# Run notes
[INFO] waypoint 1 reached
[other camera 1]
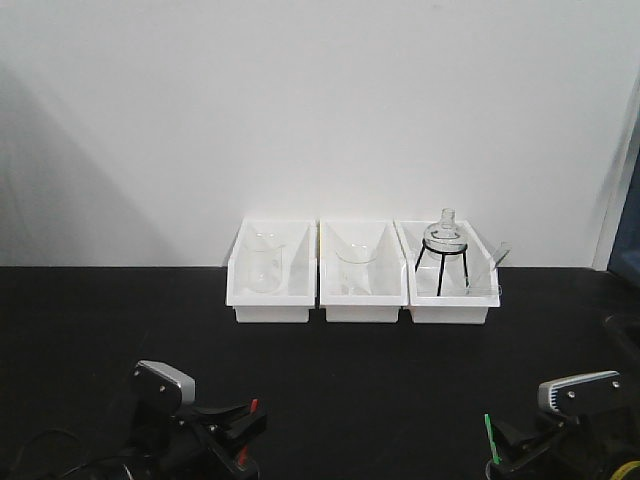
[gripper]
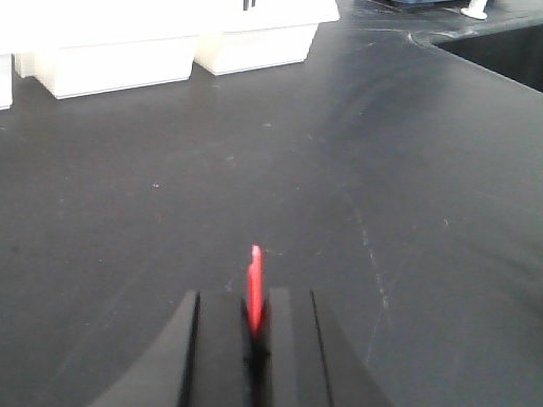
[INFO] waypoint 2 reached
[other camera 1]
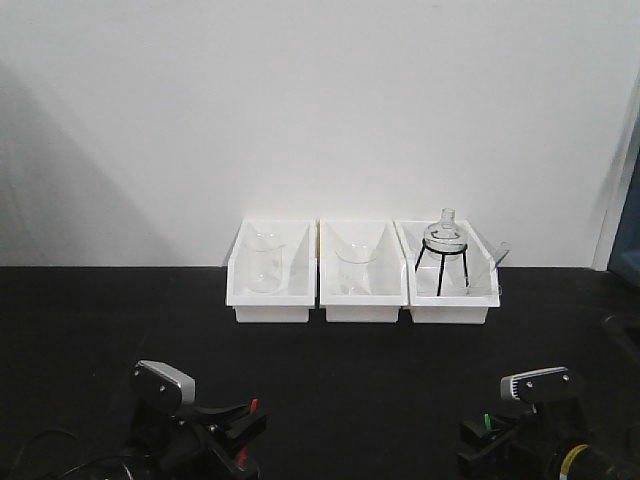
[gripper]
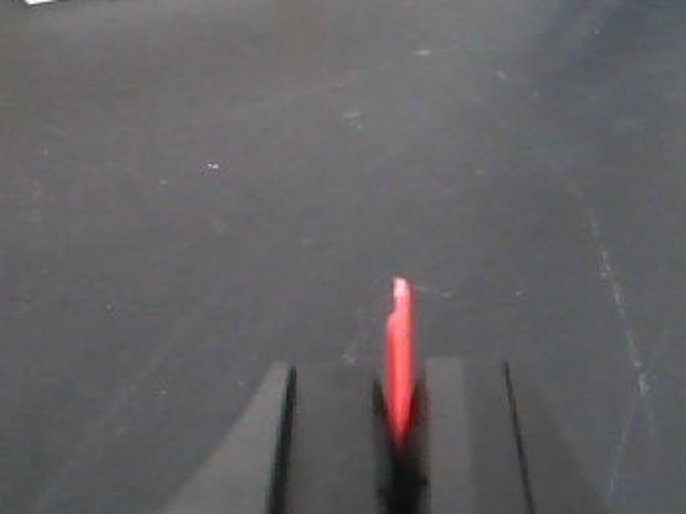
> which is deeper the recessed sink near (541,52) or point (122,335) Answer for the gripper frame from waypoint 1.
recessed sink near (541,52)
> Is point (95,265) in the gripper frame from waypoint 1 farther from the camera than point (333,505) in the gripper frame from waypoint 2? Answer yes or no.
Yes
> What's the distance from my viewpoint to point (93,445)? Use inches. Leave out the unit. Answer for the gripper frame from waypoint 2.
9.9
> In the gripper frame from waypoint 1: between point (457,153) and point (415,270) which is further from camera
point (457,153)
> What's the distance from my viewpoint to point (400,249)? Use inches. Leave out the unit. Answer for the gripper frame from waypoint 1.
13.3
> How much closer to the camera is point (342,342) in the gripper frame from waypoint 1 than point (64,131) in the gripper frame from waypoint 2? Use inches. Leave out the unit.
10.2
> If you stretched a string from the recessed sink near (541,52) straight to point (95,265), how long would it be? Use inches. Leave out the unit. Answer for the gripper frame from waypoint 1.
42.1
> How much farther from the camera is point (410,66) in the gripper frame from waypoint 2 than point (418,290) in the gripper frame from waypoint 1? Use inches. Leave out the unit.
4.7
